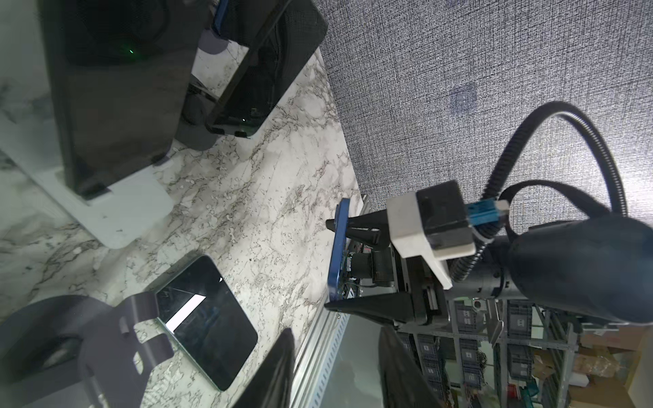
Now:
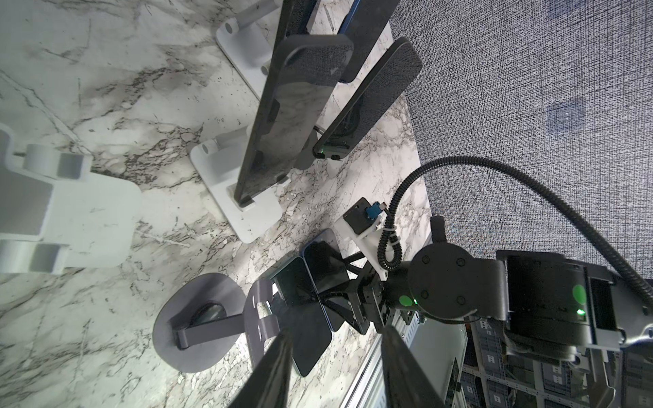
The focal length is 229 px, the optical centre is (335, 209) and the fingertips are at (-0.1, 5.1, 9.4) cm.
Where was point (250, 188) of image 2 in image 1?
[99, 173]
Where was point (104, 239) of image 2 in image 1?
out of view
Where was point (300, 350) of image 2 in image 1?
[216, 362]
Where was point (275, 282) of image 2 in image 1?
[170, 290]
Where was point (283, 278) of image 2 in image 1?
[183, 284]
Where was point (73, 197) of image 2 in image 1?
out of view
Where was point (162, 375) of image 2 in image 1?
out of view
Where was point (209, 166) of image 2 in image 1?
[26, 144]
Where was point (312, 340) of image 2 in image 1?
[230, 349]
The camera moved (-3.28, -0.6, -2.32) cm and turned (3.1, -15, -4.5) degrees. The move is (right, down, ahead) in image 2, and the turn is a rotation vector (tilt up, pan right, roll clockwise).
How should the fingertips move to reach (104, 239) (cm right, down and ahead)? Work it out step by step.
In image 1: out of view, so can't triangulate
Depth by eye ~ 17.6 cm
Right of the camera ~ -17.9 cm
Down from the camera ~ 2.2 cm
From the fingertips = (right, down, depth) - fingertips = (-17.9, 2.2, 17.6) - (-0.1, 5.1, 9.4) = (-17.8, -2.9, 8.2) cm
Between the fingers? no
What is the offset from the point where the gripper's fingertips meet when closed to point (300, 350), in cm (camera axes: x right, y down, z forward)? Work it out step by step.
In image 1: (216, 362)
Lens distortion: small
Corrected for the turn = (216, 362) rotated by (-3.1, 15, 4.5) degrees = (271, 357)
Disparity in x = 271 - 300 = -29 px
Pixels from centre = 271 - 335 = -64 px
Depth = (focal length * move right - pixels from centre * move ahead) / disparity = (229 * (-3.28) - (-64) * (-2.32)) / (-29) = (-751.12 - 148.48) / (-29) = -899.6 / (-29) = 31.0 cm
Right of the camera ~ -4.9 cm
Down from the camera ~ 17.9 cm
From the fingertips = (right, down, depth) - fingertips = (-4.9, 17.9, 31.0) - (-0.1, 5.1, 9.4) = (-4.8, 12.8, 21.6) cm
Between the fingers? no
